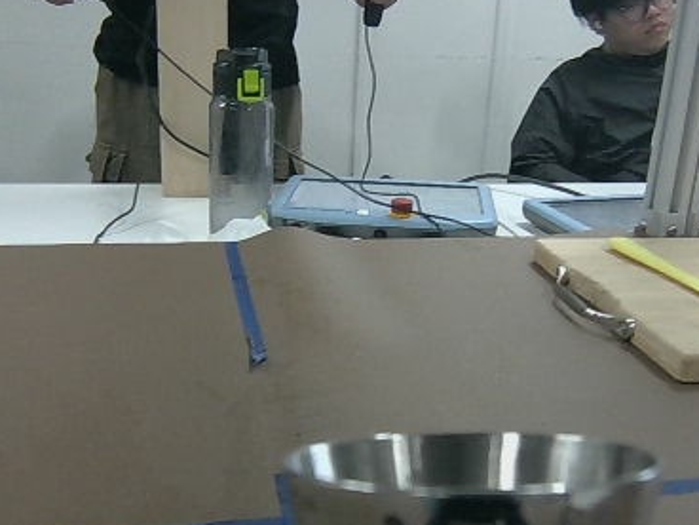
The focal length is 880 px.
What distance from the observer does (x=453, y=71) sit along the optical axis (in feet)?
8.899

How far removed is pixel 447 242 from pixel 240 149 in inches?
11.86

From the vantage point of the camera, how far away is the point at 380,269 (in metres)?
0.674

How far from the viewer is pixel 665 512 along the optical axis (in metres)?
0.364

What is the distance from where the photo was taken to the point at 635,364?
514 mm

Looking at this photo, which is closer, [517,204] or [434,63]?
[517,204]

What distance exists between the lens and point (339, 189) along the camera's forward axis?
1265 mm

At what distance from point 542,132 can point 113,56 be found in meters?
0.925

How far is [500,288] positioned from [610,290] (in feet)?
0.275

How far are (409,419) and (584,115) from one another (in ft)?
5.351

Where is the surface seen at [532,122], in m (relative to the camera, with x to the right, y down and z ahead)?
(0.418, -0.318, 2.010)

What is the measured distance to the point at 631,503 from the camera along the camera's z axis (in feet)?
0.688

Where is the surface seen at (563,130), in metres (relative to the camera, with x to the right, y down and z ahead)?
(0.476, -0.294, 1.961)

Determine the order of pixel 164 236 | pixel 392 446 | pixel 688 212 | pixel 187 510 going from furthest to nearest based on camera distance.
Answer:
pixel 164 236 → pixel 688 212 → pixel 187 510 → pixel 392 446

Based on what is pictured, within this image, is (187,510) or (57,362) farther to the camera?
(57,362)

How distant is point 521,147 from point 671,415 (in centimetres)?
158.8

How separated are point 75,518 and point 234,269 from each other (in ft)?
1.071

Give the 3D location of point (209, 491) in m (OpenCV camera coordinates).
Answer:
(-0.059, 0.096, 0.371)

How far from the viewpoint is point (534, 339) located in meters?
0.545

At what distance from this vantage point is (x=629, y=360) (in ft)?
1.706

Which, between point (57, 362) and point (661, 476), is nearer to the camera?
point (661, 476)

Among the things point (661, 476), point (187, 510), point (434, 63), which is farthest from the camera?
point (434, 63)

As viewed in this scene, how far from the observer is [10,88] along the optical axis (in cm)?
247.4
